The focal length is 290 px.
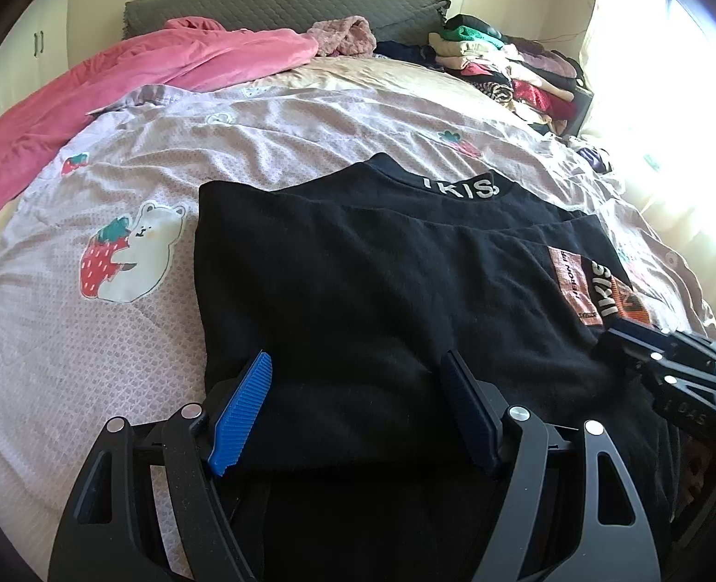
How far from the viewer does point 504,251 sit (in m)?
0.177

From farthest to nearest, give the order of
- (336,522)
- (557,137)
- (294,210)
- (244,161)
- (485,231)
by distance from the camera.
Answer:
(557,137) → (244,161) → (485,231) → (294,210) → (336,522)

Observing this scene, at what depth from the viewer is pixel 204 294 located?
4.78 inches

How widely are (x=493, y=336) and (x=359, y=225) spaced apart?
9.3cm

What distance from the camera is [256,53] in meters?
0.540

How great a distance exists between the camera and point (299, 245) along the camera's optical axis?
5.38 inches

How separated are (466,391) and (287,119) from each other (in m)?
0.323

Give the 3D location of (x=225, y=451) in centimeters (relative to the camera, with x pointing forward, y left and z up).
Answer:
(6.4, 3.6, -4.5)

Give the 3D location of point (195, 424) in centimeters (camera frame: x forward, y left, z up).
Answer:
(6.4, 4.5, -3.8)

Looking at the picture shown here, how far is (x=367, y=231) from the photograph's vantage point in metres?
0.155

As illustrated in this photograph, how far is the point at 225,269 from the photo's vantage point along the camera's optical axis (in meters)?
0.126

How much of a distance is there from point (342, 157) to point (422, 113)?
0.802ft

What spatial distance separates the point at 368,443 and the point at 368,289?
0.067 meters

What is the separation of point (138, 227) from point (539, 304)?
0.276 meters

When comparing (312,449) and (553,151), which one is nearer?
(312,449)

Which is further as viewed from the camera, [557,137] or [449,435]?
[557,137]

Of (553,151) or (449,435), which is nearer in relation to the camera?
(449,435)

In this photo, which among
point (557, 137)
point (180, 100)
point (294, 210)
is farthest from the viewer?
point (557, 137)

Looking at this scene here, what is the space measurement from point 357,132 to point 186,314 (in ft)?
0.846

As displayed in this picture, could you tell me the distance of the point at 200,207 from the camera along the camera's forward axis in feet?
0.488

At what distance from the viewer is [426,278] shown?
0.141 m

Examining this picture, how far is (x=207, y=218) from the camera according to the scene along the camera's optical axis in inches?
5.58

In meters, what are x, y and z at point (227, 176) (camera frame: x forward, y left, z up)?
(0.200, 0.105, 0.092)
